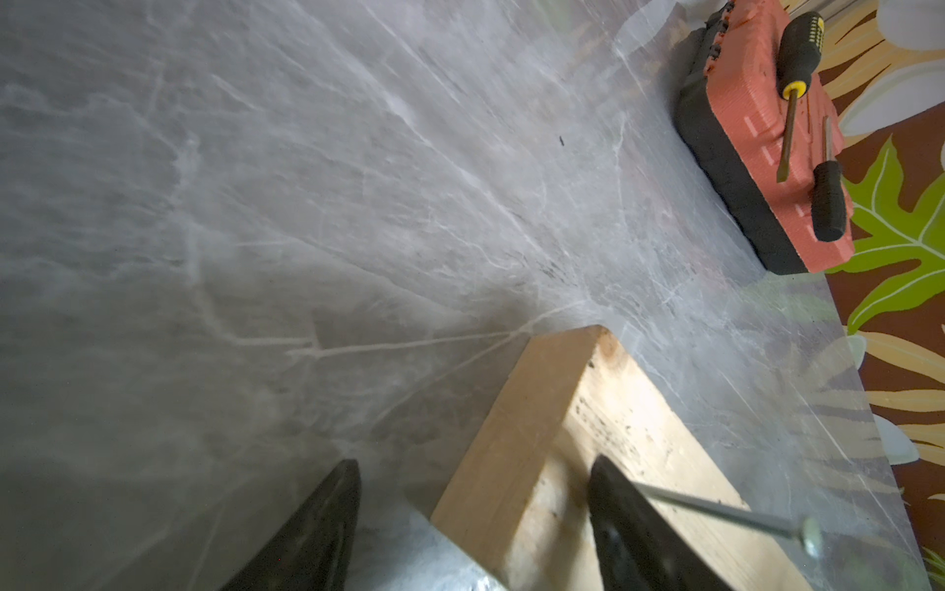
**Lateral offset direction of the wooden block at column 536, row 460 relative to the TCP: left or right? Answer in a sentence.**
To center on the wooden block at column 536, row 460, the arm must translate right.

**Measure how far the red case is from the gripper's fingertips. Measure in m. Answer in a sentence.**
The straight-line distance between the gripper tips and the red case is 0.315 m.

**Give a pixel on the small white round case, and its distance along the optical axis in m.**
I don't see the small white round case anywhere in the frame.

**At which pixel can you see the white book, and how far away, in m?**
I can't tell, because I don't see any white book.

